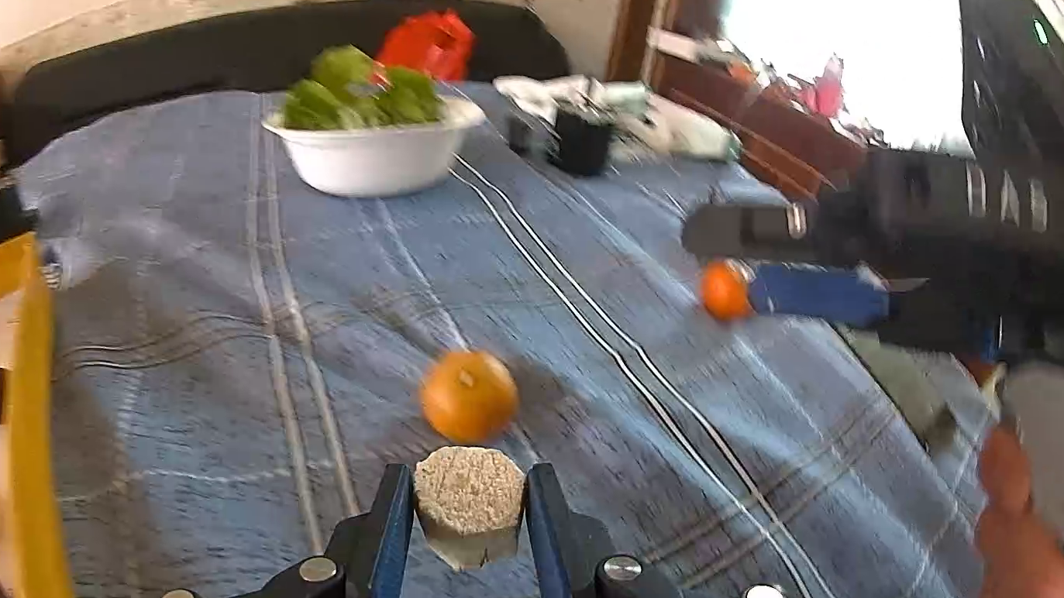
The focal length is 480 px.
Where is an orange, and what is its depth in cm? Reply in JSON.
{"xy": [470, 396], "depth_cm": 16.4}
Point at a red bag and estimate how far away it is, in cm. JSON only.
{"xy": [435, 43], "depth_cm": 87.1}
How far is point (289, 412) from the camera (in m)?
0.176
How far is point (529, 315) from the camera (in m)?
0.234
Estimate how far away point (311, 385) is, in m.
0.186
